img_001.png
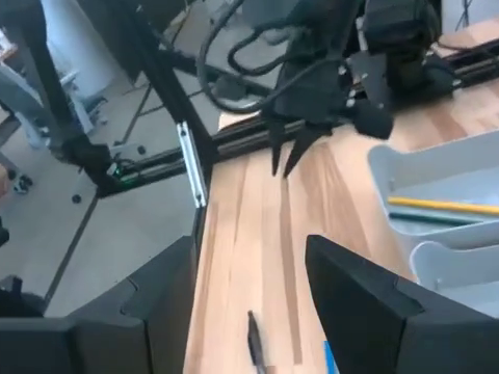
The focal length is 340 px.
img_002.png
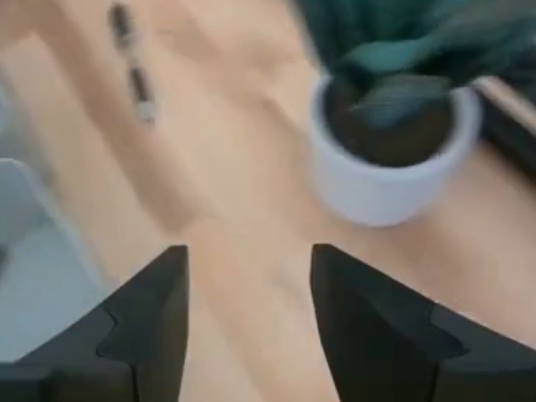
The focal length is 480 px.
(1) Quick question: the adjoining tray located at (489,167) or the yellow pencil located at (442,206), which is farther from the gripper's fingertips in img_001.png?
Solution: The adjoining tray.
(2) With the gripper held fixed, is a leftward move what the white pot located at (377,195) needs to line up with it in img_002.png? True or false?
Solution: True.
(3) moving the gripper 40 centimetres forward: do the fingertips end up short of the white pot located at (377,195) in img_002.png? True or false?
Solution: False.
